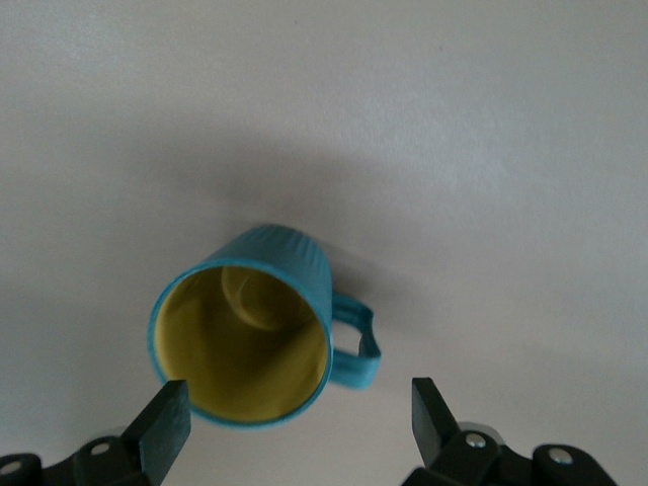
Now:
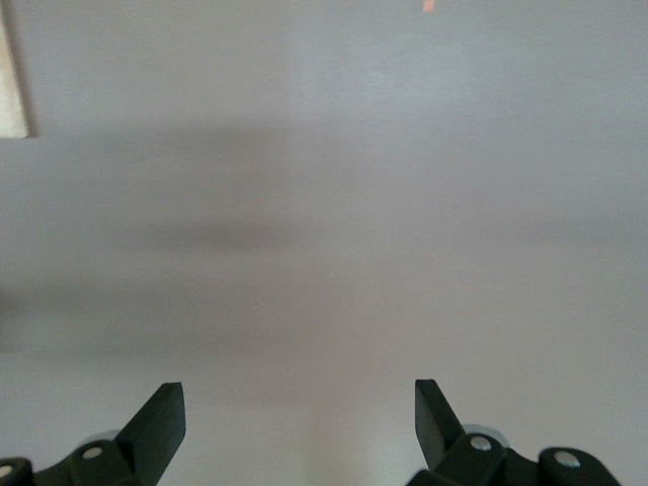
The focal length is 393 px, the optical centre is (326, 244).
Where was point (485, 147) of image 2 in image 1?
[477, 176]
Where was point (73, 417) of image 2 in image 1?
out of view
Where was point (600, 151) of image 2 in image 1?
out of view
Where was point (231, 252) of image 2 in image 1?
[5, 212]
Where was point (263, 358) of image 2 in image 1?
[19, 407]
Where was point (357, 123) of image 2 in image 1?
[268, 59]
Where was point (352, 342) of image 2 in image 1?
hidden
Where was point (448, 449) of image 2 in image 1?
on the gripper
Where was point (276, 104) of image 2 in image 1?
out of view
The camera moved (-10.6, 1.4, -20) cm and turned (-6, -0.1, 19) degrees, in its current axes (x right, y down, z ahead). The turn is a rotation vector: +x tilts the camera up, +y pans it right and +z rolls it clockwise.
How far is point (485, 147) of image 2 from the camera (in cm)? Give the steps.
Same point in image 1: (477, 176)
Lens distortion: small
Corrected for the turn = (477, 176) rotated by (6, 0.1, -19) degrees = (444, 86)
Parallax in y = 86 − 147 = -61 px
Pixels from centre = 86 − 244 = -158 px
Depth = (focal length × move down − pixels from centre × move ahead) ÷ parallax = (393 × 1.4 − (-158) × (-20)) ÷ (-61) = (550.2 − 3160) ÷ (-61) = -2609.8 ÷ (-61) = 42.8 cm
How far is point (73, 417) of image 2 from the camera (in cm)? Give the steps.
Same point in image 1: out of view, so can't triangulate
Depth ≈ 54.0 cm
